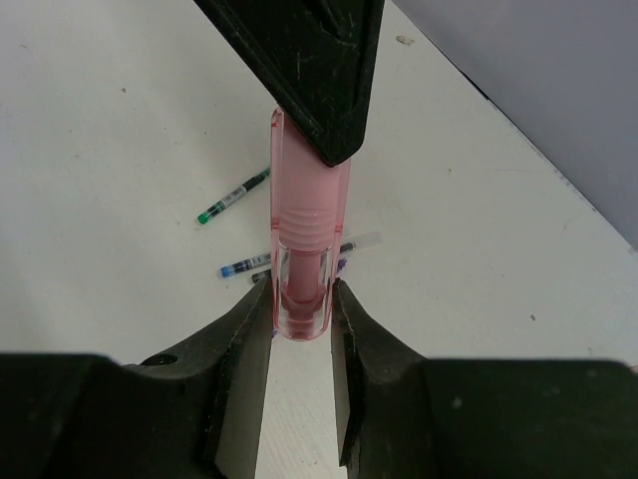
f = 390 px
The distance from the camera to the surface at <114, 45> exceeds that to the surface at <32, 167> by 10.0 cm.
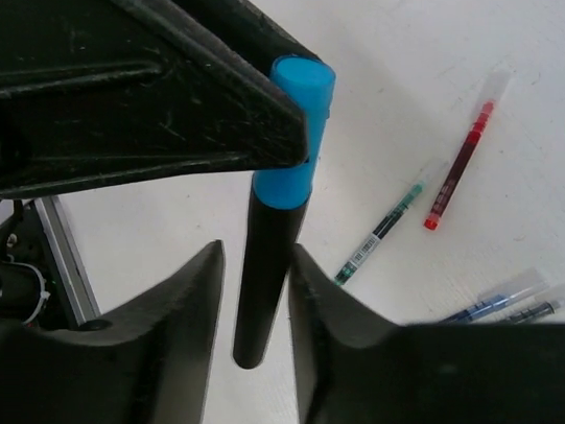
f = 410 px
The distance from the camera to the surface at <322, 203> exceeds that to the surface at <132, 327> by 28.6 cm.
